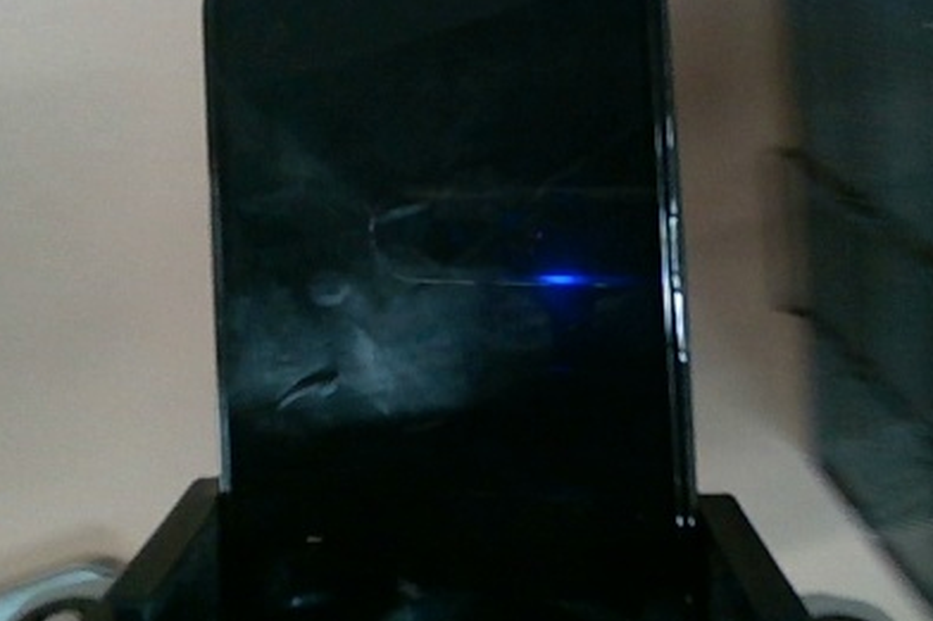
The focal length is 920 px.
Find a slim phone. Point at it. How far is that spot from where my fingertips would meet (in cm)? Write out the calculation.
Where the fingertips would meet: pixel (476, 519), depth ≈ 16.4 cm
Slim phone: pixel (446, 324), depth ≈ 14.3 cm
Ahead = object depth - fingertip depth = 14.3 - 16.4 = -2.1 cm
Right of the fingertips ≈ -0.3 cm
Down from the fingertips ≈ -3.8 cm
Straight-line distance = √(ahead² + right² + down²) = √((-2.1)² + (-0.3)² + (-3.8)²) = 4.4 cm
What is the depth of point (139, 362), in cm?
40.5
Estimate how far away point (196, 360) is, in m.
0.411
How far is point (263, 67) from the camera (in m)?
0.145
